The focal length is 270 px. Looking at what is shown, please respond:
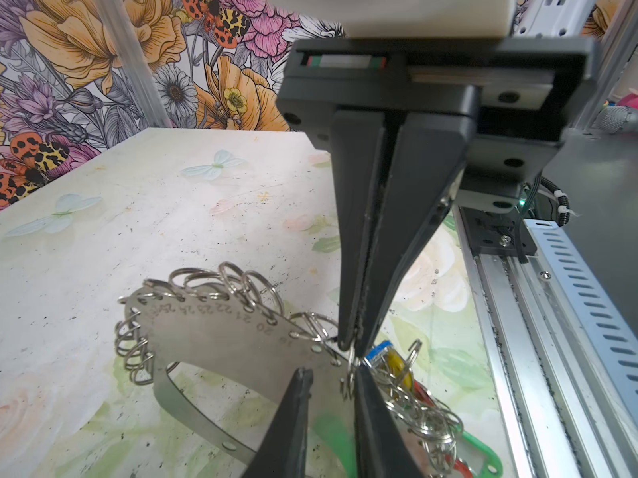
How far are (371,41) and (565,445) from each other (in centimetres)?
26.7

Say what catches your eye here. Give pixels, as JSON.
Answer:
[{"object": "wire ring", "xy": [348, 379]}]

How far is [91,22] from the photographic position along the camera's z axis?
23.31 inches

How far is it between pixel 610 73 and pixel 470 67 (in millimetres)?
675

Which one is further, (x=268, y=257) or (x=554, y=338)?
(x=268, y=257)

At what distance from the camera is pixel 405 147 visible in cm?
8.0

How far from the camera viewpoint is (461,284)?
0.928 feet

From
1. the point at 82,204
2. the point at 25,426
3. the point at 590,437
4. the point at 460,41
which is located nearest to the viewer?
the point at 460,41

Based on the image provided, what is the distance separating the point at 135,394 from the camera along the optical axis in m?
0.234

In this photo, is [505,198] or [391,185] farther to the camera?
[505,198]

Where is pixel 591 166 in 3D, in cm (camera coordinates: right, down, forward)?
(45.4, -11.3, 41.9)

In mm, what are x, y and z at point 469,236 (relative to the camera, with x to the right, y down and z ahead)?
(187, -3, 323)

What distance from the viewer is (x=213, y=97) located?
0.702 metres

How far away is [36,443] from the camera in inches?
8.48

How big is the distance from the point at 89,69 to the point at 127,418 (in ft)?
2.307

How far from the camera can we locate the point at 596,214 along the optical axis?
340 mm

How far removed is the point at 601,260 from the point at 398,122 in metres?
0.361

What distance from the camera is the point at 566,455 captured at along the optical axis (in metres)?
0.179
